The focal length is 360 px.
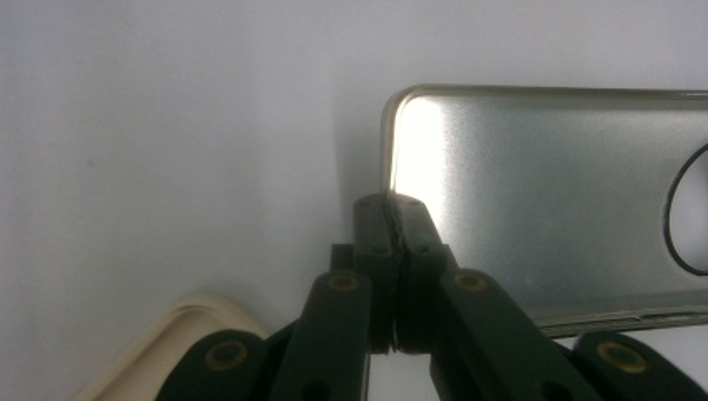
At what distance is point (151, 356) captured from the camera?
115 millimetres

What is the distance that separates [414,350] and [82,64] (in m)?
0.136

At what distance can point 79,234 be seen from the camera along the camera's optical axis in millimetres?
117

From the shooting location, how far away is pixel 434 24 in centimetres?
14.1

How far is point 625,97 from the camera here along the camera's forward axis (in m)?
0.125

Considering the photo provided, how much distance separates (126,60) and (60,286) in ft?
0.253

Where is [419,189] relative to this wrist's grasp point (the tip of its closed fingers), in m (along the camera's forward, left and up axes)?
(0.003, -0.012, 0.010)

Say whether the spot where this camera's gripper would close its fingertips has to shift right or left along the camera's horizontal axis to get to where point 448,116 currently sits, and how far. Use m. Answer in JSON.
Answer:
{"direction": "right", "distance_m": 0.020}

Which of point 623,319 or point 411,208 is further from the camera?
point 623,319

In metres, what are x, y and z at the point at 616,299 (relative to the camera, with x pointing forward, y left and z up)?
(0.138, -0.101, -0.038)

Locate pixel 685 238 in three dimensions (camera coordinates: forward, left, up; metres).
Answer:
(0.143, -0.132, -0.015)

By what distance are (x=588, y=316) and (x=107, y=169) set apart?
17.9 centimetres

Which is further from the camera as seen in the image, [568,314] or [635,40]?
[635,40]

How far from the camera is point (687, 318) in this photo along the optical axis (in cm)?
14.5

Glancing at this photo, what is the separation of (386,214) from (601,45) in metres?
0.133

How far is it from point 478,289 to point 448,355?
0.54 inches

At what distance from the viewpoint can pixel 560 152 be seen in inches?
4.82

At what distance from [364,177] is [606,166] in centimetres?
8.6

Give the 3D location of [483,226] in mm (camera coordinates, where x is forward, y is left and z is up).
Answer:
(122, -44, -9)

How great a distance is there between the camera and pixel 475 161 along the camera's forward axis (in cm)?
11.6

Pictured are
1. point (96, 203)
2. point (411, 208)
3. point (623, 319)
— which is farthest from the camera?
point (623, 319)

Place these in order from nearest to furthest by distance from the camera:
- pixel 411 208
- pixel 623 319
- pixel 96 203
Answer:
pixel 411 208, pixel 96 203, pixel 623 319

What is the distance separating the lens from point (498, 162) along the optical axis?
118mm

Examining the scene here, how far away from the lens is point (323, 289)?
0.069 m

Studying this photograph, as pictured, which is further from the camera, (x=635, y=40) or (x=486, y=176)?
(x=635, y=40)

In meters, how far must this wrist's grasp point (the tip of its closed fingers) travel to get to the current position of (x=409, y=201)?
0.013

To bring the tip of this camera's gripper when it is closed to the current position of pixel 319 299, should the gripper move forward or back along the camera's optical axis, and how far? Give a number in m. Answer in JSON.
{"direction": "back", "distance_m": 0.047}
